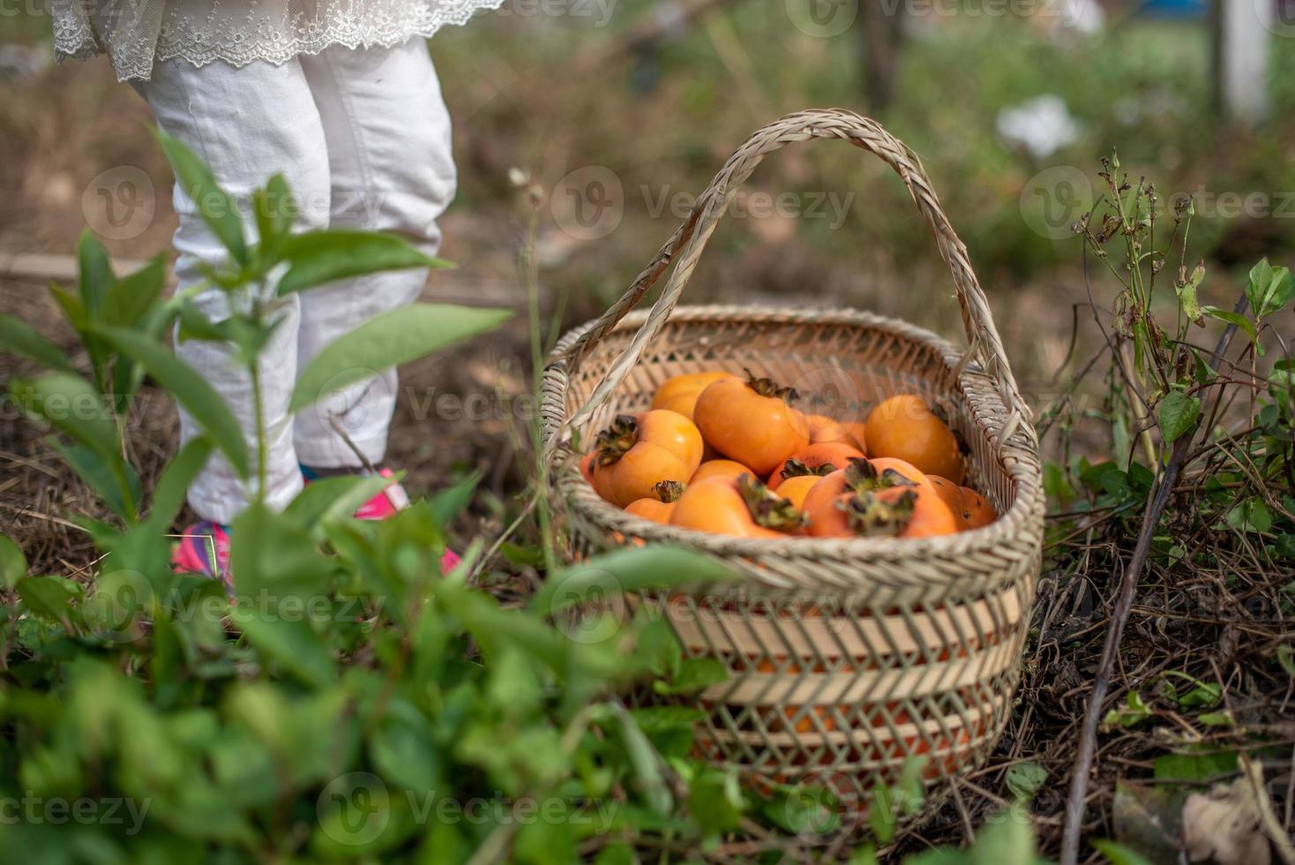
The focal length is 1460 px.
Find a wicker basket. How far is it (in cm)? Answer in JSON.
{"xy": [827, 602], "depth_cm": 78.8}
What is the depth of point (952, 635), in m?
0.812
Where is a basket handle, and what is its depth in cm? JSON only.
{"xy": [719, 206], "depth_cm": 89.1}
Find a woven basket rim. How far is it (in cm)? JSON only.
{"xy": [810, 549], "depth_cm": 78.1}
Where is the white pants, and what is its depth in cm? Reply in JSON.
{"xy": [335, 183], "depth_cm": 109.7}
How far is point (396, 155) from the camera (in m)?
1.092
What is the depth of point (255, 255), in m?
0.713
